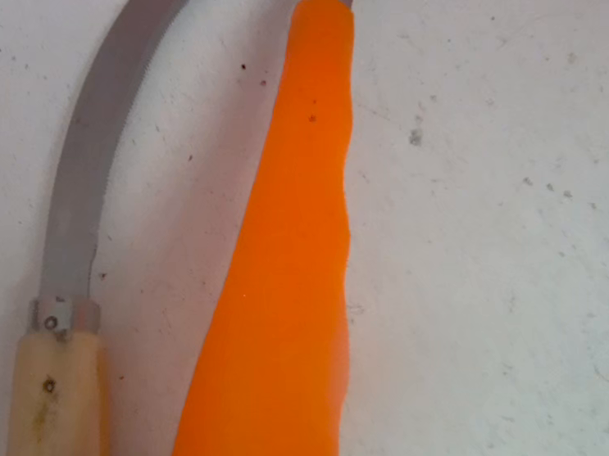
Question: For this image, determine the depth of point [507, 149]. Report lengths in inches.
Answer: 6.7

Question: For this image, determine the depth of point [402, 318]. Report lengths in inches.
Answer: 5.8

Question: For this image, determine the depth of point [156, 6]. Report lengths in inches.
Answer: 6.6

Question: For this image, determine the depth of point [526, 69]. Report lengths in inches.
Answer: 7.1

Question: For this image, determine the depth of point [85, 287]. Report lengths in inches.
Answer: 5.3

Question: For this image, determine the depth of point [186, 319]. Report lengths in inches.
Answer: 5.4

